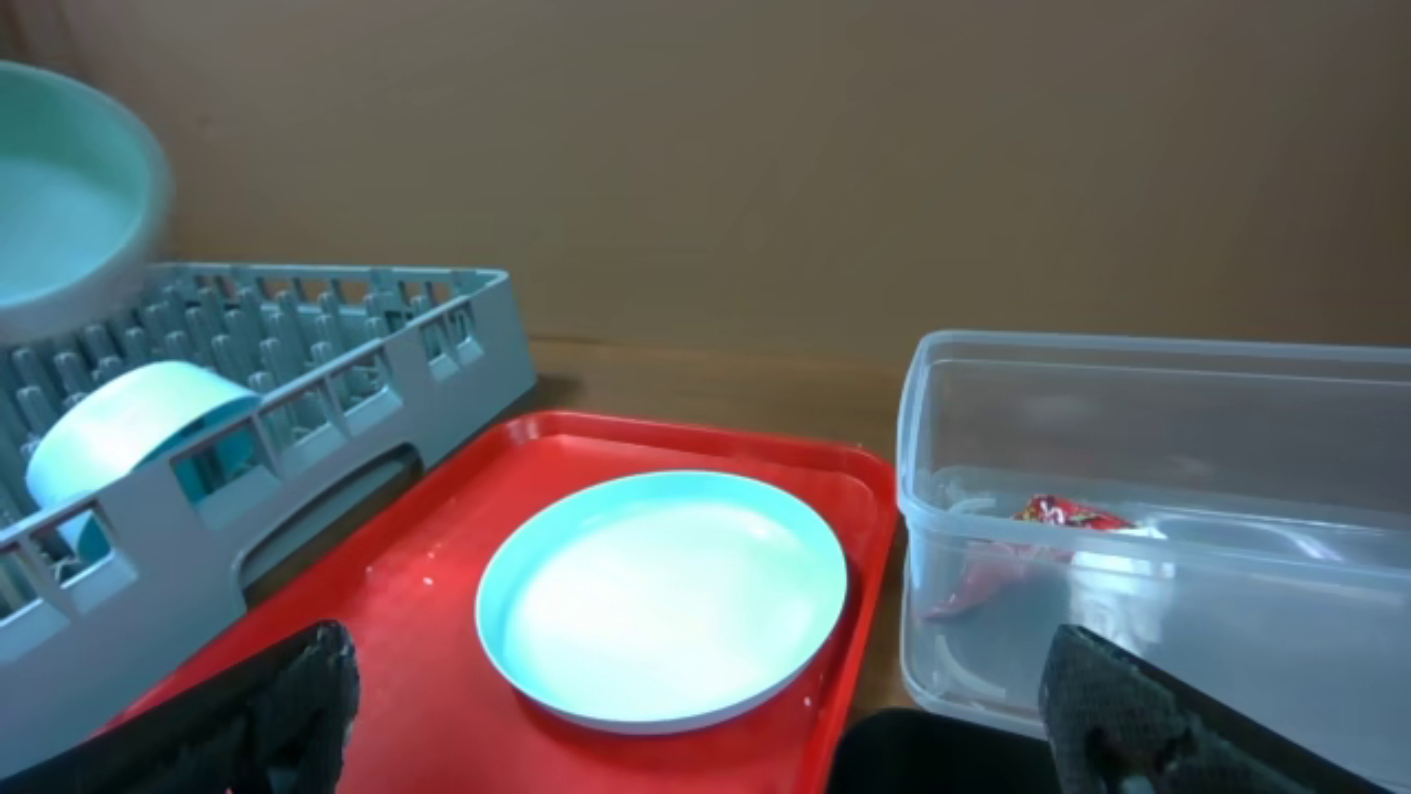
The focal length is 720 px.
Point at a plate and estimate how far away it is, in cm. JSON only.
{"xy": [664, 587], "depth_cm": 37.6}
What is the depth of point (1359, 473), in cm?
35.3
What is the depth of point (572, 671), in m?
0.33
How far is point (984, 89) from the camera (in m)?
0.51
